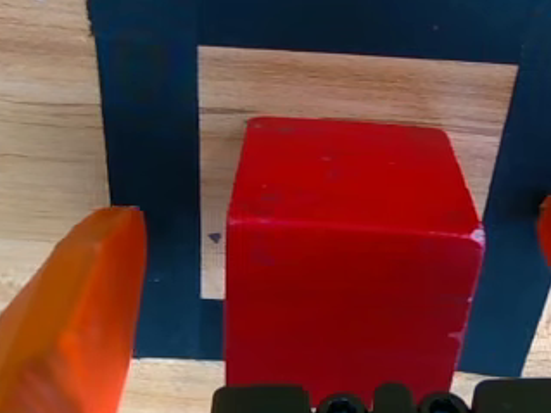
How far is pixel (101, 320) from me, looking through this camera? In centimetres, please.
Approximately 11.2 cm
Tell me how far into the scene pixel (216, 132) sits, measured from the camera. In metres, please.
Approximately 0.141 m
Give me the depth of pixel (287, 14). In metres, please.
Approximately 0.127 m
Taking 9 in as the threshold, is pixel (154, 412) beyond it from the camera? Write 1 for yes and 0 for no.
0
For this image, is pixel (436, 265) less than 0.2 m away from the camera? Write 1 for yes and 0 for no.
1
